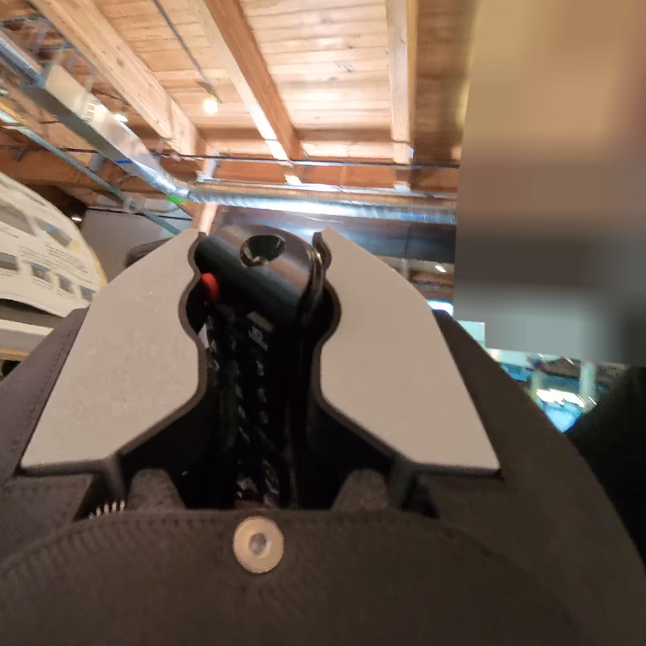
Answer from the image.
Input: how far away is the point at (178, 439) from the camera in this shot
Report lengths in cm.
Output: 7.0 cm.
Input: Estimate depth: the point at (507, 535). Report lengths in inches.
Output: 2.5 in.
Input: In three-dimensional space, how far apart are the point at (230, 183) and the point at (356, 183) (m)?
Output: 1.472 m.
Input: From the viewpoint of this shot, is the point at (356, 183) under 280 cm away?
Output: No.
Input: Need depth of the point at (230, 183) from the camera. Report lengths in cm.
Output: 454.2 cm.
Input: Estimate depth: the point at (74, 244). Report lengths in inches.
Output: 20.6 in.
